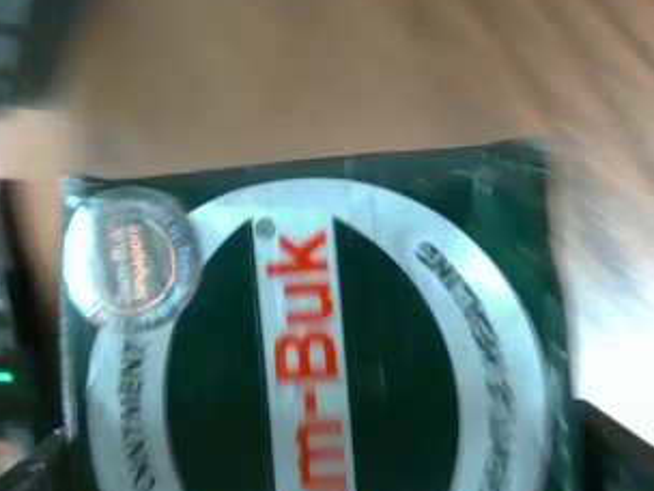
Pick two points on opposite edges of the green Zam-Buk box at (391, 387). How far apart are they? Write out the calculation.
Real size: about 5.6 cm
Edge pixels: (68, 415), (566, 373)
Size in pixels = sqrt((566 - 68)^2 + (415 - 373)^2) = 500 px
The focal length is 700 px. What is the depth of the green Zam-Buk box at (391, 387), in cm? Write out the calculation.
Distance from the camera = focal length * real size / size in pixels = 700 * 5.6 / 500 = 7.8 cm
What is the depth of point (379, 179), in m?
0.079
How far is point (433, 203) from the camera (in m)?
0.079
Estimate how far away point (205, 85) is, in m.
0.333
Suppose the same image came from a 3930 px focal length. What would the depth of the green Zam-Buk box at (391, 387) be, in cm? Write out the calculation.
Distance from the camera = focal length * real size / size in pixels = 3930 * 5.6 / 500 = 44.0 cm
